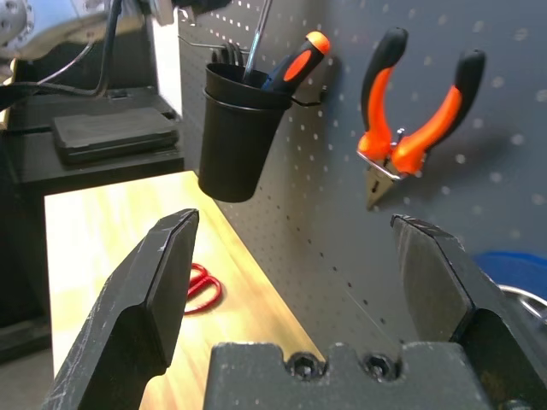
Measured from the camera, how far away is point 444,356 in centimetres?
6.0

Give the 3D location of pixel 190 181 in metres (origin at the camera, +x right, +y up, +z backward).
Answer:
(-0.168, 0.050, -0.725)

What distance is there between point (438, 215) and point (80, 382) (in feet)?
0.78

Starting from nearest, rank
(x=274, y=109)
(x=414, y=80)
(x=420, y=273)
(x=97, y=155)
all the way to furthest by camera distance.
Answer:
(x=420, y=273)
(x=414, y=80)
(x=274, y=109)
(x=97, y=155)

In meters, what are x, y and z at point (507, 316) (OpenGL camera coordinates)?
(0.052, -0.024, -0.073)

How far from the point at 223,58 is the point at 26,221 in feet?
2.10

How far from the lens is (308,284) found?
421 millimetres

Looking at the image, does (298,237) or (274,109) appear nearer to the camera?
(274,109)

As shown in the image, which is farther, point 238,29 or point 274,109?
point 238,29

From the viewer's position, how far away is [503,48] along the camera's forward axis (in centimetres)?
18.4

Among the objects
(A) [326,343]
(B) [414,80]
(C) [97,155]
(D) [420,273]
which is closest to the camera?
(D) [420,273]

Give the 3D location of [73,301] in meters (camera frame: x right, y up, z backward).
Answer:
(-0.262, -0.130, -0.451)

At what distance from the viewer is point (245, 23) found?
0.42 meters

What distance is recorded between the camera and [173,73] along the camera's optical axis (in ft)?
4.14

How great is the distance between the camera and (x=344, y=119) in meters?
0.30

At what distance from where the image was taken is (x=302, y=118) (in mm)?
358

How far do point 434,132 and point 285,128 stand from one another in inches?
8.52

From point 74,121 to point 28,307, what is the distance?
57.1cm

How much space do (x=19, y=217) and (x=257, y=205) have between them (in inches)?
23.40

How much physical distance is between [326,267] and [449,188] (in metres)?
0.18

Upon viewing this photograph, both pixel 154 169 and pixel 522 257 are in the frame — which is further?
pixel 154 169

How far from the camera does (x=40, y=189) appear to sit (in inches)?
33.62

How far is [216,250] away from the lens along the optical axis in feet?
1.85
